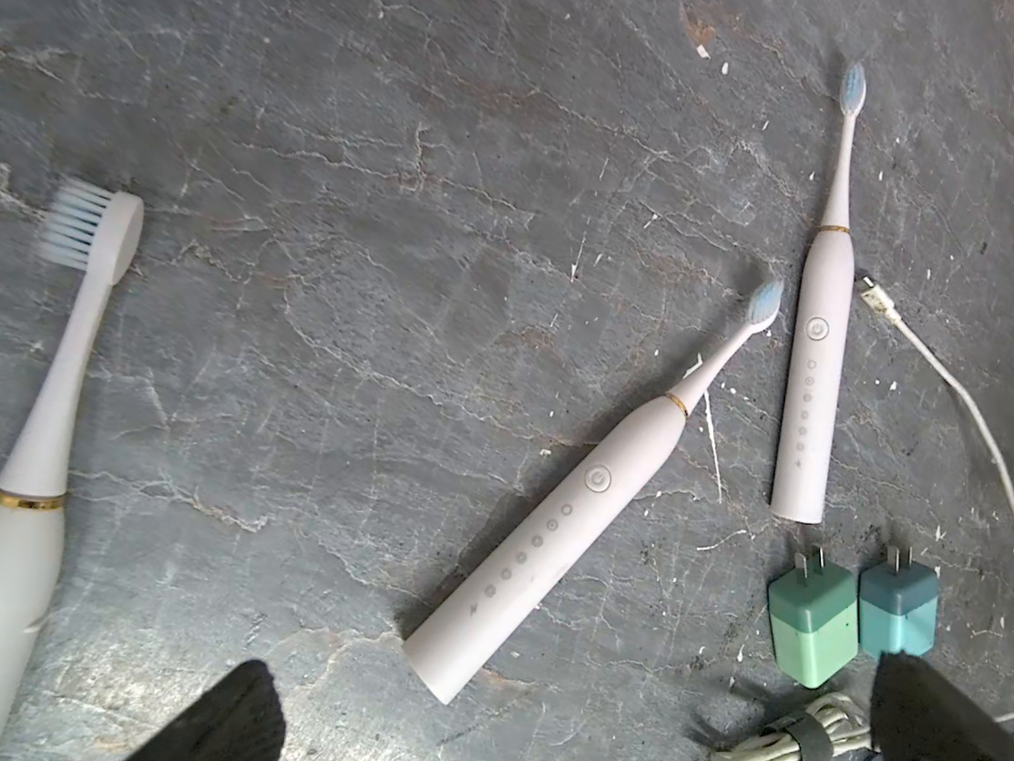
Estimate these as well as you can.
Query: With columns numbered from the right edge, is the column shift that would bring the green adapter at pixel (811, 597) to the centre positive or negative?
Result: positive
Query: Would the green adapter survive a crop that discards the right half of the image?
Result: no
